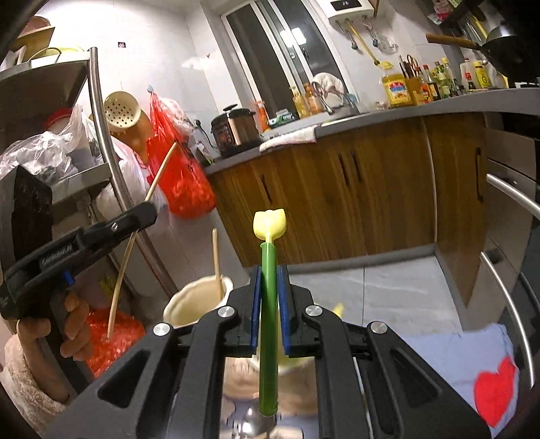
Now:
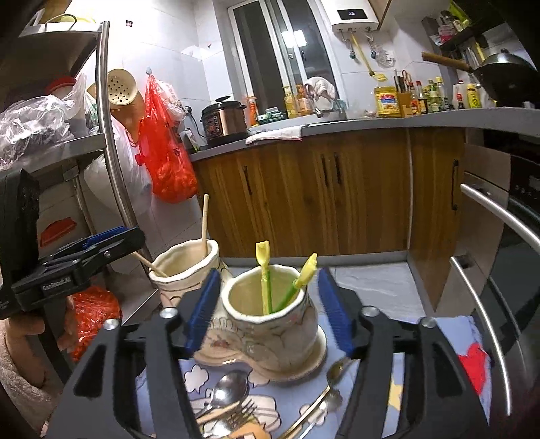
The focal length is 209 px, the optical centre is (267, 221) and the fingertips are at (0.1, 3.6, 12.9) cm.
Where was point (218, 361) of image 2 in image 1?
[244, 394]
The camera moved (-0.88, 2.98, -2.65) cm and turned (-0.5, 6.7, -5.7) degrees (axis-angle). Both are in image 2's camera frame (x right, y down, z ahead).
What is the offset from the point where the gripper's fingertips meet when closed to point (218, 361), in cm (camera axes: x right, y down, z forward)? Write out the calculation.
Same point in image 1: (244, 394)
Lens distortion: too large to triangulate
Estimated depth ≈ 20.8 cm
Right of the camera ≈ -6.0 cm
Down from the camera ≈ 17.1 cm
Offset = (right, down, depth) − fingertips = (-6.0, 17.1, 20.8) − (0.1, 3.6, 12.9) = (-6.1, 13.5, 7.9) cm
Between the fingers? no
